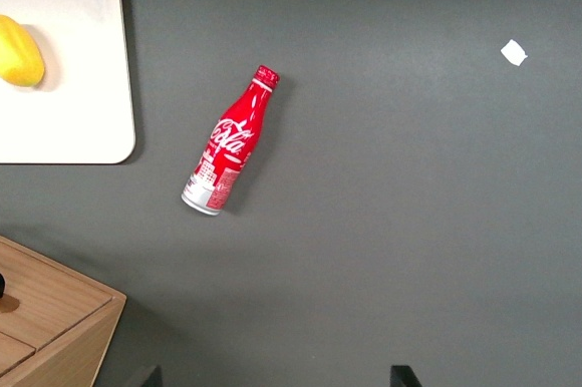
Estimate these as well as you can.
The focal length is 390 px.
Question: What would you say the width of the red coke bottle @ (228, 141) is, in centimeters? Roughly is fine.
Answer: 5

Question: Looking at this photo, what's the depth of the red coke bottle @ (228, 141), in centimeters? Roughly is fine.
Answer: 45

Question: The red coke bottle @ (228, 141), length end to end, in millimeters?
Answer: 185

